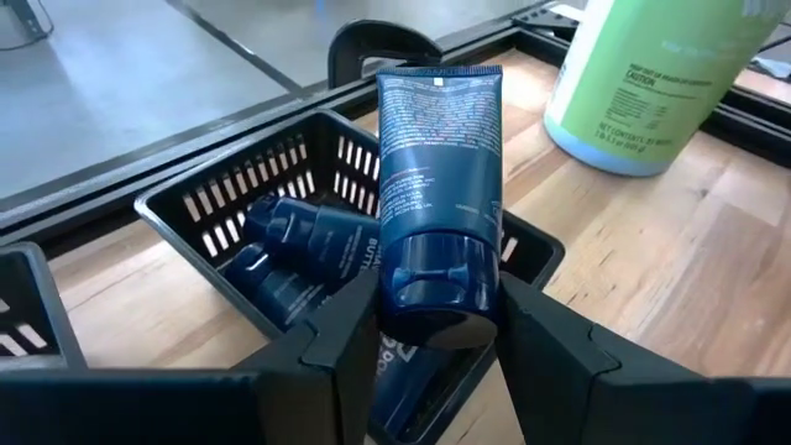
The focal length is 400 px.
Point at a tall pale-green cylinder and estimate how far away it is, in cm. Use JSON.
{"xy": [660, 51], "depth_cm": 23.5}
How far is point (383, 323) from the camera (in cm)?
9.4
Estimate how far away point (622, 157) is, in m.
0.285
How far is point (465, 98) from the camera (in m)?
0.105
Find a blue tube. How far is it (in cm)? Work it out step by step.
Location: (440, 103)
Opposite edges: (439, 68), (443, 347)
Span in the image = sqrt((443 - 439)^2 + (347 - 68)^2) = 279 px
Real span ≈ 7.3 cm
Depth = focal length * real span / span in the image = 400 * 7.3 / 279 = 10.5 cm
